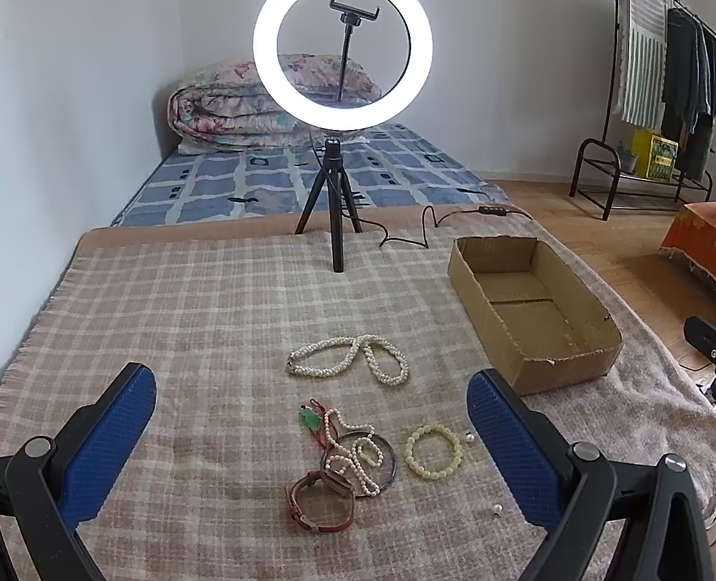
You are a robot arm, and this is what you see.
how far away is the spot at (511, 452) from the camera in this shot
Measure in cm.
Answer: 8.6
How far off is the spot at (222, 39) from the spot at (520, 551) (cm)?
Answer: 187.9
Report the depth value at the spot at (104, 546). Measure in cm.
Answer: 21.3
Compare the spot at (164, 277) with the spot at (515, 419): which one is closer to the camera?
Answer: spot at (515, 419)
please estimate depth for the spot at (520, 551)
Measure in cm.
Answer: 25.2
